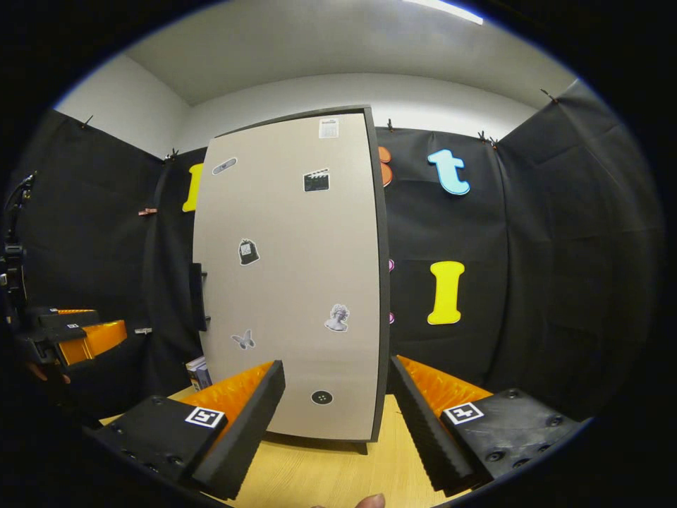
> What's the spatial distance between pixel [382, 160] and the cabinet door at [295, 282]? Report lengths in inches. A rough figure will do. Format: JSON
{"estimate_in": 29}
> Is the cabinet door at [295, 282] in front of pixel [456, 183], as seen from the camera? Format: JSON
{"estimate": true}
> Between pixel [266, 221] and pixel [382, 160], which is nearer the lens? Format: JSON
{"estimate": "pixel [266, 221]"}
> Check: pixel [369, 121] nearer than 20 in to camera? Format: JSON
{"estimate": true}
> What's farther from the viewpoint: pixel [319, 330] or pixel [154, 246]? Format: JSON
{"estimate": "pixel [154, 246]"}
> Along the viewing direction, how far away is pixel [491, 188]? Report lengths in inches. A rough figure will do. Format: JSON
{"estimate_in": 33}
